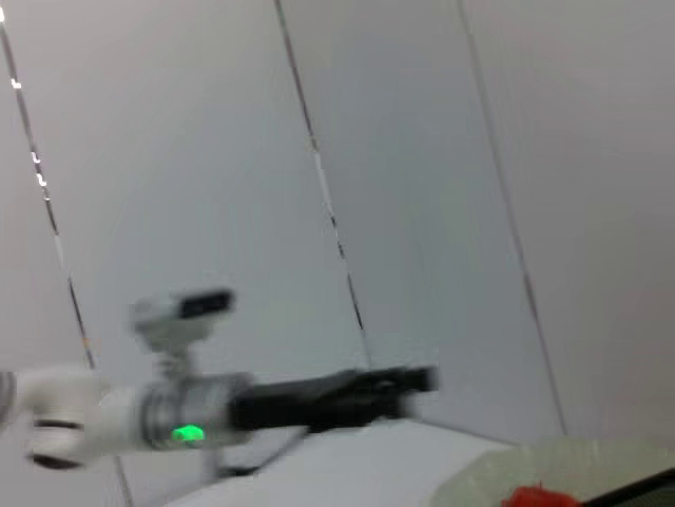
1. Say the depth of the spot at [449, 56].
Approximately 69.4 cm.
2. The spot at [479, 488] — depth?
Approximately 58.2 cm.
3. How far does the spot at [454, 220] lie from the point of view of this shot?
Approximately 75.4 cm.
